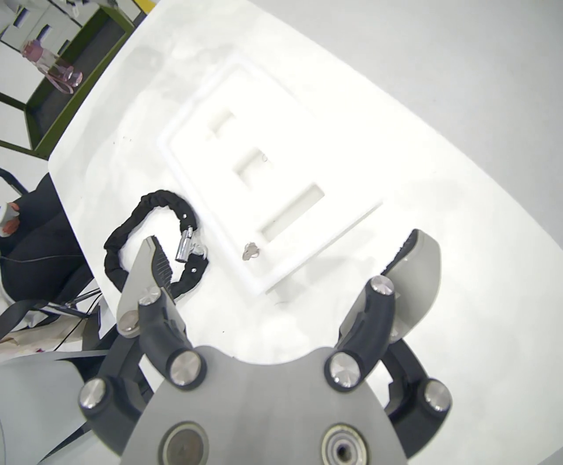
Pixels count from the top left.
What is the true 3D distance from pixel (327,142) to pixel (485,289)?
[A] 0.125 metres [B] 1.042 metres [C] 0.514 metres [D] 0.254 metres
D
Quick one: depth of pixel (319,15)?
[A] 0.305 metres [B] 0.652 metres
A
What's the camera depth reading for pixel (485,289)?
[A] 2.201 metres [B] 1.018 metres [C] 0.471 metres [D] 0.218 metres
D
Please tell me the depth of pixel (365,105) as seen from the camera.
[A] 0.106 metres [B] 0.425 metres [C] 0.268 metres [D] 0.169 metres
C
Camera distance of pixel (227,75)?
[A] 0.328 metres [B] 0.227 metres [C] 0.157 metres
A
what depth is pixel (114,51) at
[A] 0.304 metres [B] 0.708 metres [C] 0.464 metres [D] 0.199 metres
B
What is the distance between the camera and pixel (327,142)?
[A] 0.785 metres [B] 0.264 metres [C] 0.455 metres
B
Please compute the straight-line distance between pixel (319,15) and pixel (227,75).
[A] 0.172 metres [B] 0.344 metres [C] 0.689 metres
A
